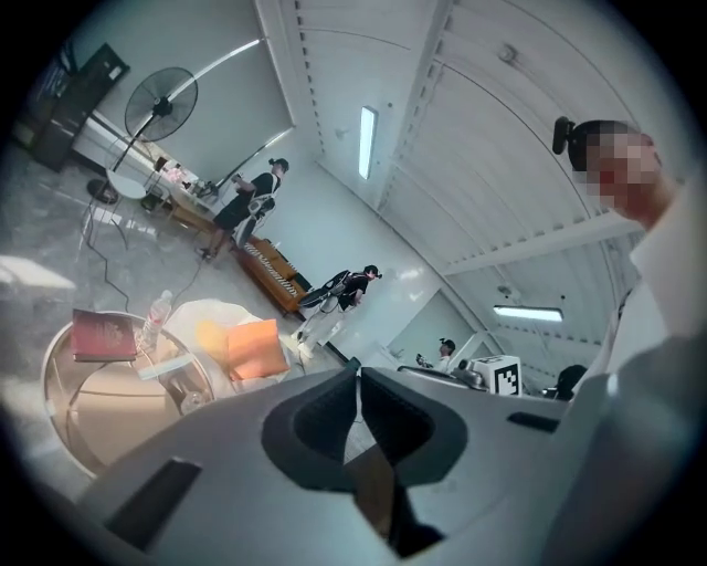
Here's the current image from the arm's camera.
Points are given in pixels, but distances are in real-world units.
- How much distance lies between point 333,269 and point 434,228, point to point? Tell me briefly.
- About 202 cm.
- Say which is nearer to the lens: point 333,269 or point 434,228. Answer in a sentence.
- The closer one is point 434,228.
- How much depth separates point 510,283 from point 283,240? Tell me briefly.
- About 144 cm.
- For this image, determine the depth of point 339,364. Answer in a sentence.
- It's about 293 cm away.
- Distance of point 510,283 relative to point 283,240? Tell me briefly.
- Roughly 408 cm.
- Roughly how far is point 396,206 from point 339,364 in the actual scene? Tell me briefly.
- Roughly 317 cm in a straight line.
